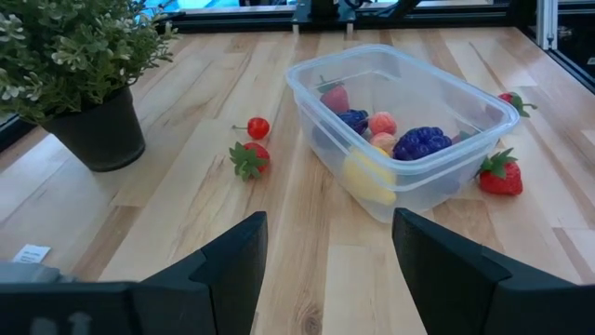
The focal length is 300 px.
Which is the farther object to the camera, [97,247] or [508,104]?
[97,247]

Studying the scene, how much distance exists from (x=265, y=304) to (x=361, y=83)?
24.5 cm

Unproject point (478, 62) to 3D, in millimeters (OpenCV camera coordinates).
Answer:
(274, -167, 460)

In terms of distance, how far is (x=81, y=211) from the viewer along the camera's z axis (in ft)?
0.933

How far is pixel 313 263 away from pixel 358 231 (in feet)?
0.156

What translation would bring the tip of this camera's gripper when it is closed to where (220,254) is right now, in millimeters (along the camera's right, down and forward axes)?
(-29, 1, -38)

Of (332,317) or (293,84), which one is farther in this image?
(293,84)

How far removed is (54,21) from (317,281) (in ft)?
0.860

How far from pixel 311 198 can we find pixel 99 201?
20.9cm

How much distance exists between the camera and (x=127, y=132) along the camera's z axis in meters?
0.313

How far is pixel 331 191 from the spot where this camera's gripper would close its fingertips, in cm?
17.7

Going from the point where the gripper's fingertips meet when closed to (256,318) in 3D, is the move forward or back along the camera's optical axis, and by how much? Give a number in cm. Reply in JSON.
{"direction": "forward", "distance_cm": 9.4}

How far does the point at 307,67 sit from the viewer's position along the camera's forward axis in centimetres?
29.0

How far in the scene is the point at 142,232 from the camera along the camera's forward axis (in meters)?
0.263

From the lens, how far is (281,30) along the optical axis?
0.617 metres

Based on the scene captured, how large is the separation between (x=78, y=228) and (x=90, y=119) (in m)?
0.099

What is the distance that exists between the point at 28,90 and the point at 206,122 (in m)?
0.190

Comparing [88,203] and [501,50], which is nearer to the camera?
[88,203]

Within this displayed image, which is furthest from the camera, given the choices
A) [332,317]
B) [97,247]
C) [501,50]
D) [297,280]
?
[501,50]

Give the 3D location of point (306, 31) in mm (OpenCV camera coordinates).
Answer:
(12, -281, 604)

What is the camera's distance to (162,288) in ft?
0.140

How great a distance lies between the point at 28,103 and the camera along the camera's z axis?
214 mm

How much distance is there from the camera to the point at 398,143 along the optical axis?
27.4cm

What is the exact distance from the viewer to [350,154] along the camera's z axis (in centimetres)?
22.5

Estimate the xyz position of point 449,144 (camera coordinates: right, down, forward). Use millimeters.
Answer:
(126, -22, 254)

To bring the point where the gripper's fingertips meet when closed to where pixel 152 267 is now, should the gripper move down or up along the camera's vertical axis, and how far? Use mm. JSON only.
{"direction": "down", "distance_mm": 57}

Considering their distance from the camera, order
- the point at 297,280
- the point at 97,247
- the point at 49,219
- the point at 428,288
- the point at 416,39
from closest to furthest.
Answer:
the point at 428,288
the point at 297,280
the point at 97,247
the point at 49,219
the point at 416,39
